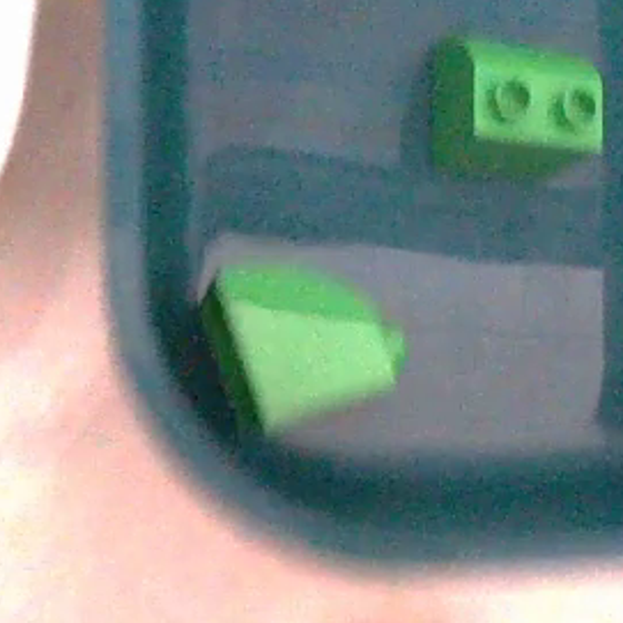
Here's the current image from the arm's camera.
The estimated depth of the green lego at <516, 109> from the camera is 20 cm.
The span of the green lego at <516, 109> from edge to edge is 4 cm.
